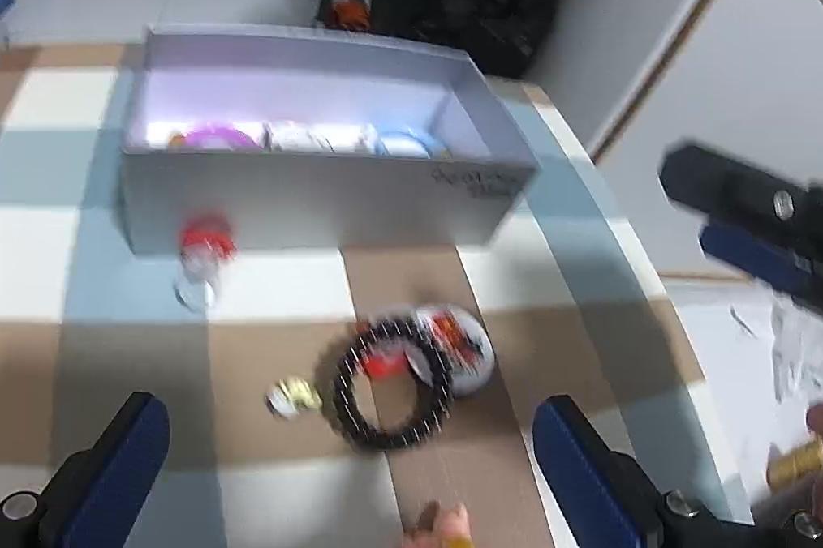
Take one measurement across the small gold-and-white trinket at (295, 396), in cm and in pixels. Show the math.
Actual size ≈ 2.1 cm
Opposite edges: (265, 406), (316, 390)
Size in the image = √((316 − 265)² + (406 − 390)²) = 53 px
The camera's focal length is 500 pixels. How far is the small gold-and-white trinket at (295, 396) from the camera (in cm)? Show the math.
Depth = focal length × actual size ÷ size in the image = 500 × 2.1 ÷ 53 = 19.8 cm
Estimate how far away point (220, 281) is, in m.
0.21
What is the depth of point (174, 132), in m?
0.26
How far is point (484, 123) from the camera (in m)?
0.26
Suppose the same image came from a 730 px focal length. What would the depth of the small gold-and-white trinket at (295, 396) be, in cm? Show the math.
Depth = focal length × actual size ÷ size in the image = 730 × 2.1 ÷ 53 = 28.9 cm
